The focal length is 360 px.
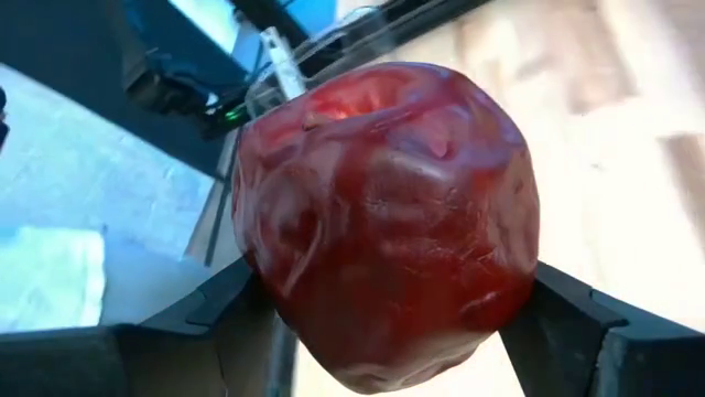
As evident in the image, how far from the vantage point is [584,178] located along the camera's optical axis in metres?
0.26

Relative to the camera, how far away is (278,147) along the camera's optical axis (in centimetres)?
7.7

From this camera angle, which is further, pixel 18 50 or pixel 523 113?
pixel 18 50

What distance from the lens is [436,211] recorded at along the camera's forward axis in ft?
0.21

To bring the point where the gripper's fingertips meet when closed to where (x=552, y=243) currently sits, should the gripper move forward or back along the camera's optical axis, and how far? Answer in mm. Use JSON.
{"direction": "forward", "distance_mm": 146}

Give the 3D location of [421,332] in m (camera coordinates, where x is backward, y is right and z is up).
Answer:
(-0.071, 0.012, -0.027)

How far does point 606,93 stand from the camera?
27.6 centimetres

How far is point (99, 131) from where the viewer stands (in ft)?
8.80

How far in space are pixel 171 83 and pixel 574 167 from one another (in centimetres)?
51.8

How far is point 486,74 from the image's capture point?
1.153 feet

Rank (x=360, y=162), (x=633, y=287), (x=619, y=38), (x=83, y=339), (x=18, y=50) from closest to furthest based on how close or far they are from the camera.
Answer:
(x=83, y=339) → (x=360, y=162) → (x=633, y=287) → (x=619, y=38) → (x=18, y=50)

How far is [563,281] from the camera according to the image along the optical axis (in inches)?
3.14

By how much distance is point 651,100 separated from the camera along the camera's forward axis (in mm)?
255

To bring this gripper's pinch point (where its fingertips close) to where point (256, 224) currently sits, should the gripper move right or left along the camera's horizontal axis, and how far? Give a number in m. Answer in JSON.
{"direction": "left", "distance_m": 0.033}

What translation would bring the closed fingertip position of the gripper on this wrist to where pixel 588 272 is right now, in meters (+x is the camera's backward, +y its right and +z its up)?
(-0.126, 0.141, -0.031)

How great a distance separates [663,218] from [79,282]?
2825 millimetres

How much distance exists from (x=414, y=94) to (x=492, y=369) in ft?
0.76

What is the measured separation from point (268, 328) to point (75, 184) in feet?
10.30

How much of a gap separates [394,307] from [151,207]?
3210mm

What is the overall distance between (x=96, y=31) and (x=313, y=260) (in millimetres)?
3085

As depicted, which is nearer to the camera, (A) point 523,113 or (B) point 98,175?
(A) point 523,113

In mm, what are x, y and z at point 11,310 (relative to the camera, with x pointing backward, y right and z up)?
(-1929, -1894, -607)

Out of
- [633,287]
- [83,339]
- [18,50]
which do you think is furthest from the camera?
[18,50]

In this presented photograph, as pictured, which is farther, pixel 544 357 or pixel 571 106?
pixel 571 106

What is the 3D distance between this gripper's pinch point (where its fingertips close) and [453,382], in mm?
193

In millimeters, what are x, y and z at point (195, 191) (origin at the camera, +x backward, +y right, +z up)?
(-3019, -1389, 63)

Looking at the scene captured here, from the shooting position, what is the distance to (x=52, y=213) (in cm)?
237.9
